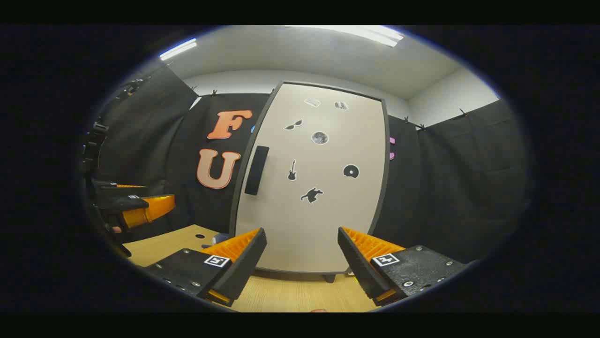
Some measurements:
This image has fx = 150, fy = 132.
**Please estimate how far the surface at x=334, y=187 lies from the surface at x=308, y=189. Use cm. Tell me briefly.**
About 6.2 cm apart.

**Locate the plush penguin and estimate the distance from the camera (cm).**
I can't find the plush penguin in this picture.

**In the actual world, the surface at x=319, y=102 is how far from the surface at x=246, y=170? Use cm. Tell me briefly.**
approx 28.7 cm

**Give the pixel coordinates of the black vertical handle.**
x=257, y=170

